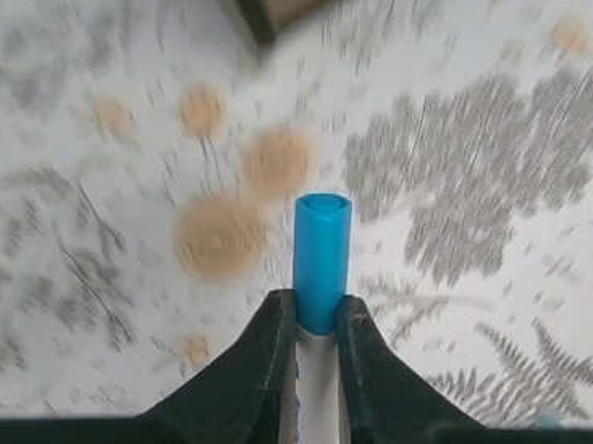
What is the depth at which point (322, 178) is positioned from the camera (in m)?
0.279

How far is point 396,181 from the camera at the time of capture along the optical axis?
281 millimetres

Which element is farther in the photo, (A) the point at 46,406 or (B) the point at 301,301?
(A) the point at 46,406

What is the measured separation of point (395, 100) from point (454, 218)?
5.9cm

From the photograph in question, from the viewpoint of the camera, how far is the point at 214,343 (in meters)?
0.286

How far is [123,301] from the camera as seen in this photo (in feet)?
0.923

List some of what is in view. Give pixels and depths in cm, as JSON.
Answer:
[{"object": "white pen", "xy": [319, 242], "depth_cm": 13.3}]

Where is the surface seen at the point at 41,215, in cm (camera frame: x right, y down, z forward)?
(-10.9, -0.3, 27.4)

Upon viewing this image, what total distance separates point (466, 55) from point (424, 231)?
0.079 meters

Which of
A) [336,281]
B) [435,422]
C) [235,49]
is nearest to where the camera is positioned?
[435,422]

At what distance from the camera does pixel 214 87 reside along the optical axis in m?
0.271

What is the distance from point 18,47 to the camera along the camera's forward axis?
26.5 cm

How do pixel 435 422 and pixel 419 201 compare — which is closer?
pixel 435 422

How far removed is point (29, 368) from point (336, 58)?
7.53 inches

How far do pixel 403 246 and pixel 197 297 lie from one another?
0.095 metres

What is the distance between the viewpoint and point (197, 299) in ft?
0.928

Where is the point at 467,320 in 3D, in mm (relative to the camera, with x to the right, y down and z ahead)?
(80, 46, 291)

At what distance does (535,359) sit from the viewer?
29.6 centimetres
